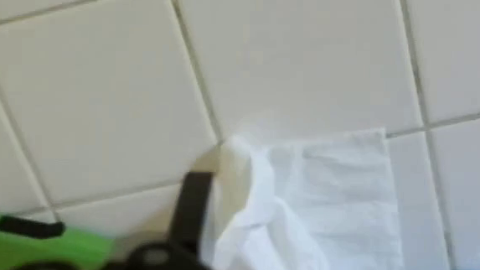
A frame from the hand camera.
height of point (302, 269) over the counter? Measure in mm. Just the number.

15

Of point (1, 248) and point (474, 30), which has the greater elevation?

point (1, 248)

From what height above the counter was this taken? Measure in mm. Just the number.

311

